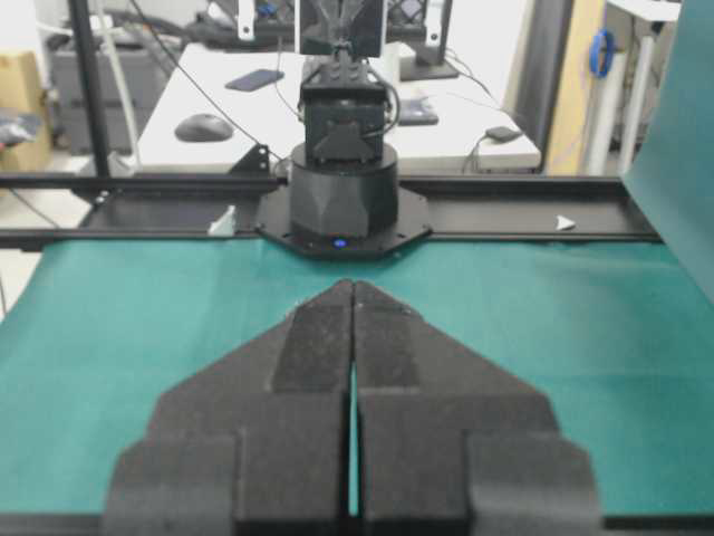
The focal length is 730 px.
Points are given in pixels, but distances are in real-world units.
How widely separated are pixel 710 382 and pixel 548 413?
0.596 metres

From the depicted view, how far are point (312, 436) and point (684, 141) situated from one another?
2.490 feet

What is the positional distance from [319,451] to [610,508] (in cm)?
46.6

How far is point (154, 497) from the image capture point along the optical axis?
0.256 feet

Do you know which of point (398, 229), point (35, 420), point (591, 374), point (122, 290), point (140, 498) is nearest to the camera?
point (140, 498)

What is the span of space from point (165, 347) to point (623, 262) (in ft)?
1.613

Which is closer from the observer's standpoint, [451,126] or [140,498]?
[140,498]

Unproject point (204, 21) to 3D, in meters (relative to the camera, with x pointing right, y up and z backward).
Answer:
(-0.346, 0.601, -1.695)

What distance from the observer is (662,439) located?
552 millimetres

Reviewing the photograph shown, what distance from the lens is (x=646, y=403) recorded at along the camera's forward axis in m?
0.588

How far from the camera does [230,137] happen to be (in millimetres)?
1120

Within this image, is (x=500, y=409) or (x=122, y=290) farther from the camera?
(x=122, y=290)

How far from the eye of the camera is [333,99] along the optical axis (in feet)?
2.433

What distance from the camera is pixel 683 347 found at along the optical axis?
65.6 cm

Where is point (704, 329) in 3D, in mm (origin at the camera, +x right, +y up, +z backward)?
(331, -48, -682)

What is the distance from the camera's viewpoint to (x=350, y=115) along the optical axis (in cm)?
74.5

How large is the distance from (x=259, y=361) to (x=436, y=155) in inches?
40.32

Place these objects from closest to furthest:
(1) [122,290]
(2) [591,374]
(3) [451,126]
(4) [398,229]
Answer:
(2) [591,374]
(1) [122,290]
(4) [398,229]
(3) [451,126]

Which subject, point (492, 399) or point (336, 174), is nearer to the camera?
point (492, 399)

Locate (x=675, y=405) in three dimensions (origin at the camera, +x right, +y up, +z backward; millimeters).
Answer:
(261, -103, -586)

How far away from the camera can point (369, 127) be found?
75.5cm

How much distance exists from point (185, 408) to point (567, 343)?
2.001 feet

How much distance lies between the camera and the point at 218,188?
36.79 inches
